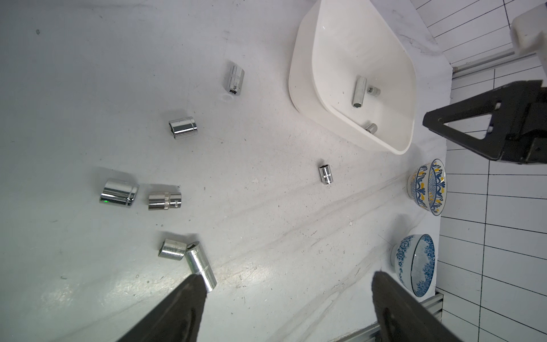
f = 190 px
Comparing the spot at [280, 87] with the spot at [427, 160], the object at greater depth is the spot at [427, 160].
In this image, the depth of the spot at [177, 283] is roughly 7.6 inches.
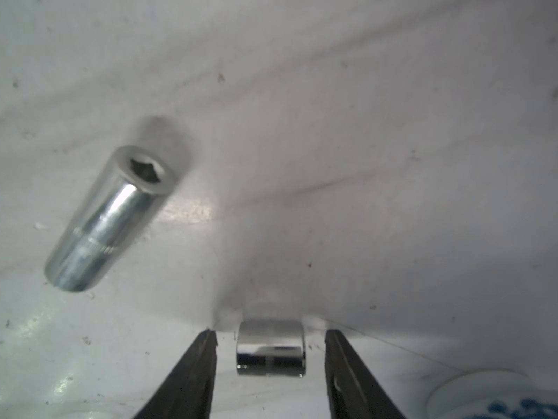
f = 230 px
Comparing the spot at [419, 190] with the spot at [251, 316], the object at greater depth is the spot at [251, 316].
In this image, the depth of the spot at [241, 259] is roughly 3.3 inches.
